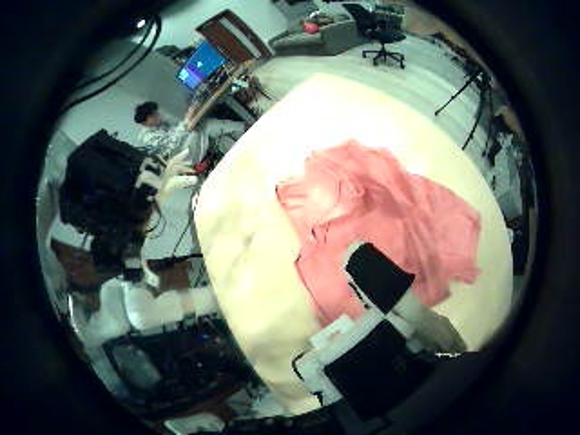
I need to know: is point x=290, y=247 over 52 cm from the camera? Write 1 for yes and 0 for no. 0
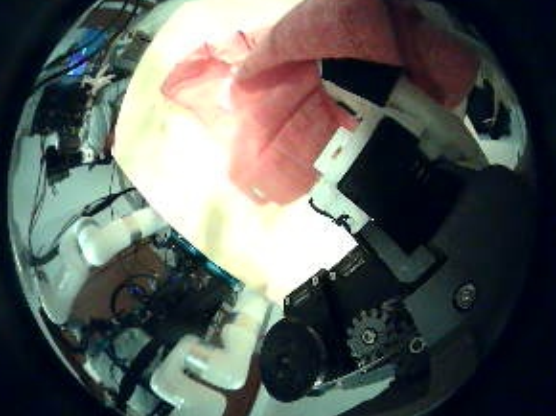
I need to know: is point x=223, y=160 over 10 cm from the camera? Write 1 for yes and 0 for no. 1
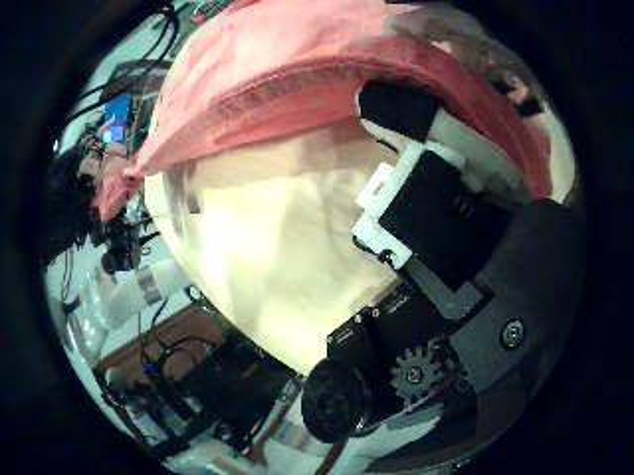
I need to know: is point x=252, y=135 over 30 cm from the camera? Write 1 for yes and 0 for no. 0
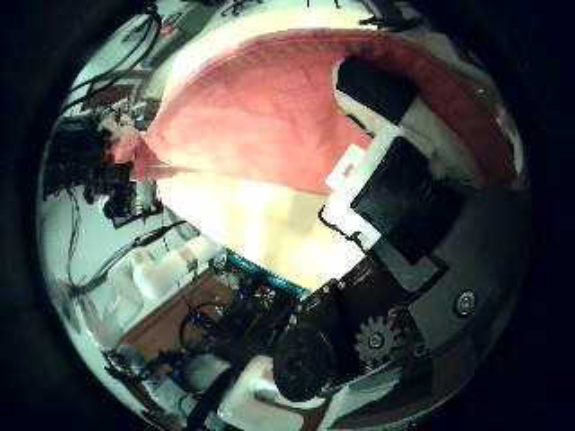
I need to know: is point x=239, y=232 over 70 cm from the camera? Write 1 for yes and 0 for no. 0
